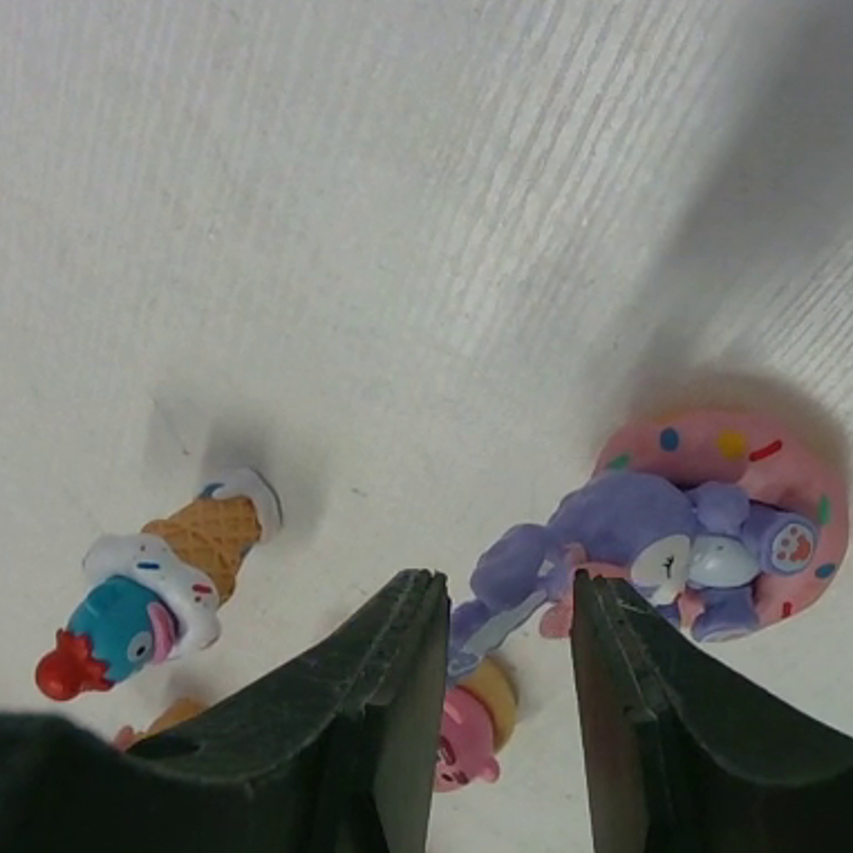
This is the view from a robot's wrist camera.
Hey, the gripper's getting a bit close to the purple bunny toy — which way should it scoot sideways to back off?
left
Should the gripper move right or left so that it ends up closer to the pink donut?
right
